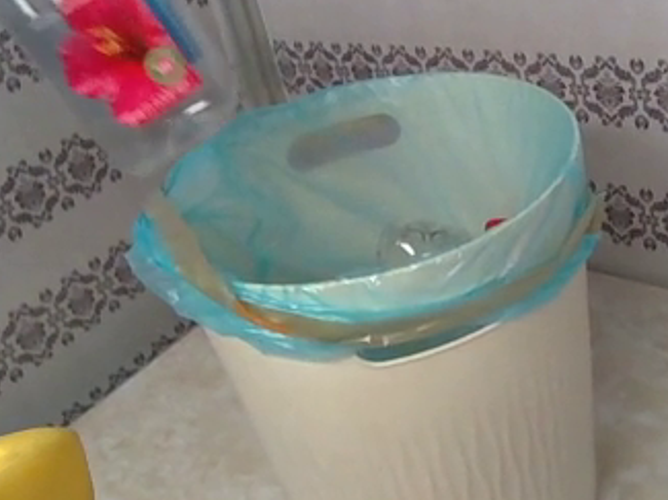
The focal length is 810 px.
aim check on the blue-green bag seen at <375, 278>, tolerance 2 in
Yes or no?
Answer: No.
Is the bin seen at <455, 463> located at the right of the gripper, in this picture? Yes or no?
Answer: Yes.
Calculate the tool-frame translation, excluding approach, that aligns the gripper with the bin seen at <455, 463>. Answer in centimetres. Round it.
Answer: 1 cm right / 28 cm down.
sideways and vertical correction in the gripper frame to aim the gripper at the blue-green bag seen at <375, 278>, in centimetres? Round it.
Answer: 3 cm left / 14 cm down.
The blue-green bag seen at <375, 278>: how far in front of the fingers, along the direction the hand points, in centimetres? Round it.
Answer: 25 cm.
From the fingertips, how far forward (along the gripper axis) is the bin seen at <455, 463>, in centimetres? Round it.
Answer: 27 cm.
